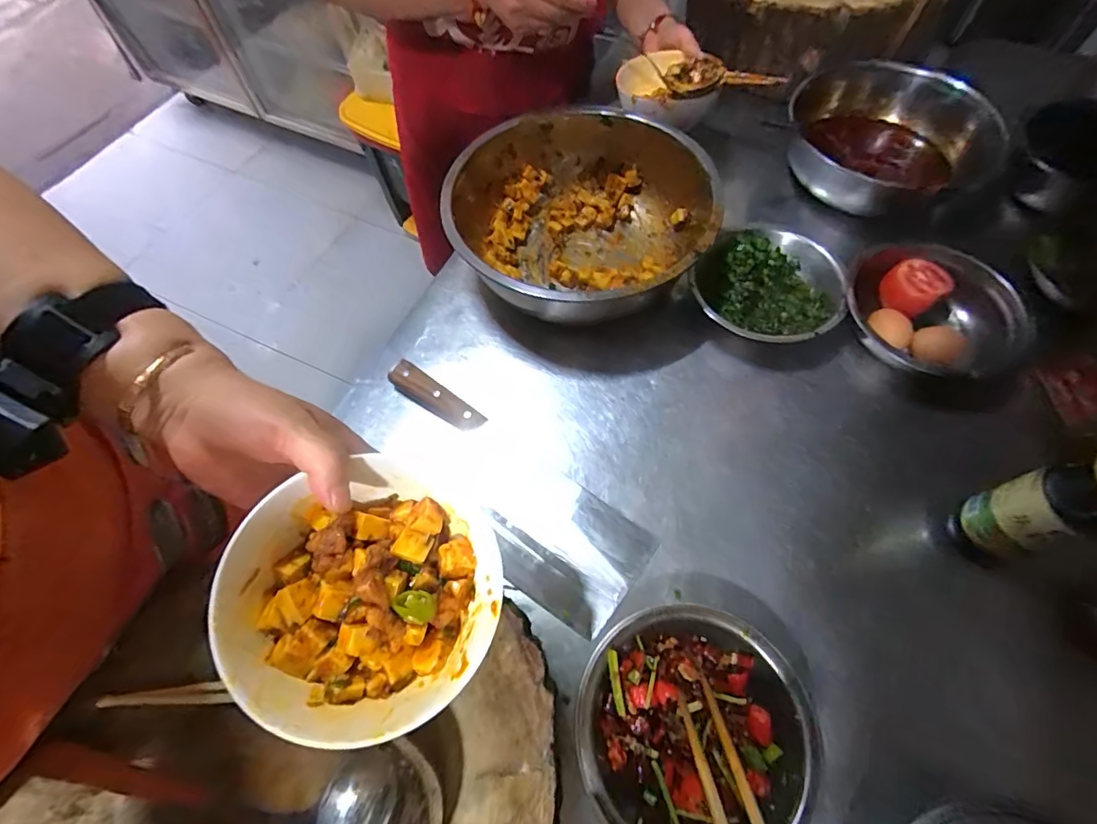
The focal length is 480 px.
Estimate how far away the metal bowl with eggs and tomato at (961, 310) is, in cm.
54.0
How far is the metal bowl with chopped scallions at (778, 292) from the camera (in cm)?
56.7
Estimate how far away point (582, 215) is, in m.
0.53
